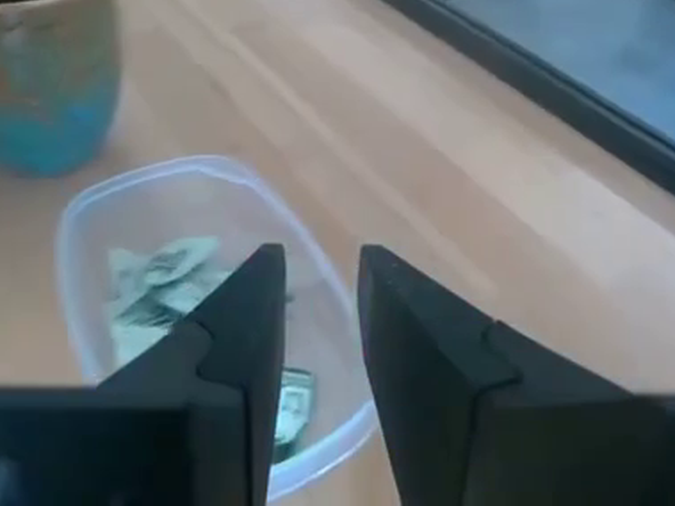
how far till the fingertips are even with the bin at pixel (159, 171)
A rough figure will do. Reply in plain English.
Around 159 millimetres forward.

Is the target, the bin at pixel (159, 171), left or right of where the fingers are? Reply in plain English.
My answer: left.

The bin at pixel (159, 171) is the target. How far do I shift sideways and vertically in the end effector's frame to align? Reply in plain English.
Move 62 millimetres left and 34 millimetres down.

